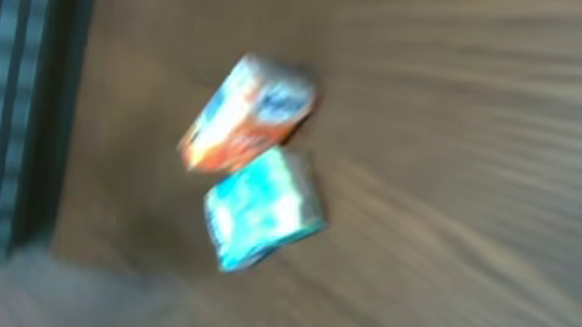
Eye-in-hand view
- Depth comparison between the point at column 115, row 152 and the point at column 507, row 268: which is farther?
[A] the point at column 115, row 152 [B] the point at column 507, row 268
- A
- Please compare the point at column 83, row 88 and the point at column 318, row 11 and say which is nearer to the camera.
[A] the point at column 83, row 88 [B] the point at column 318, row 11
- B
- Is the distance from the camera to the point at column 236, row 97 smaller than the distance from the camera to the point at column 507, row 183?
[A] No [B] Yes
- A
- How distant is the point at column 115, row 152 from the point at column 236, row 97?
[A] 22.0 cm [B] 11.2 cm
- A
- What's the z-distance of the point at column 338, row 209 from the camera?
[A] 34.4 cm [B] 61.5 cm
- A
